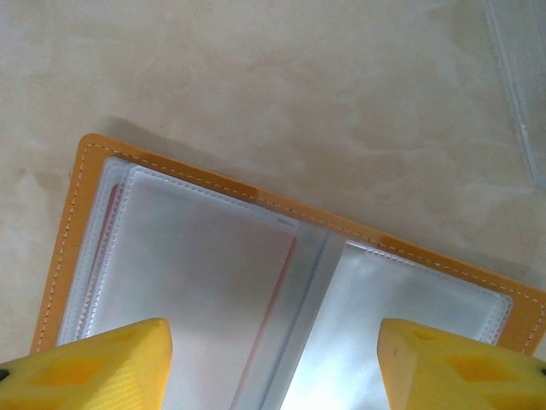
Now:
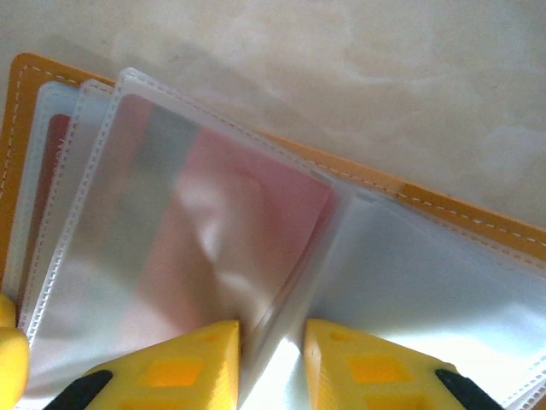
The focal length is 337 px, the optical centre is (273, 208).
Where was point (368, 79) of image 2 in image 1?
[372, 151]
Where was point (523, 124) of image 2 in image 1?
[487, 181]
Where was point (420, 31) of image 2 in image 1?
[408, 115]
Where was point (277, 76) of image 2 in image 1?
[302, 151]
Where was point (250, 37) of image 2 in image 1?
[279, 121]
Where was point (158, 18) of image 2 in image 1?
[206, 108]
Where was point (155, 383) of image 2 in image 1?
on the gripper
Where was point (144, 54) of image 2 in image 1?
[195, 135]
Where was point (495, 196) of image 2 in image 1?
[470, 235]
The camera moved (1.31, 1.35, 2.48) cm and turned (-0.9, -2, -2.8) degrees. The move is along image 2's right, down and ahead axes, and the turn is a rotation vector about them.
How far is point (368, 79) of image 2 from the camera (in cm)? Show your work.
Same point in image 1: (372, 151)
Lens distortion: small
Without the rotation = (372, 151) rotated by (0.9, 2, 2.8) degrees = (388, 150)
Shift in y = 150 - 79 = 71 px
Pixels from centre = 150 - 208 = -58 px
Depth = (focal length * move down - pixels from centre * move ahead) / shift = (337 * 1.35 - (-58) * 2.48) / 71 = (454.95 - (-143.84)) / 71 = 598.79 / 71 = 8.4 cm
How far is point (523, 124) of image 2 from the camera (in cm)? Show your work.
Same point in image 1: (487, 181)
Lens distortion: small
Without the rotation = (487, 181) rotated by (0.9, 2, 2.8) degrees = (505, 186)
Shift in y = 186 - 124 = 62 px
Pixels from centre = 186 - 208 = -22 px
Depth = (focal length * move down - pixels from centre * move ahead) / shift = (337 * 1.35 - (-22) * 2.48) / 62 = (454.95 - (-54.56)) / 62 = 509.51 / 62 = 8.2 cm
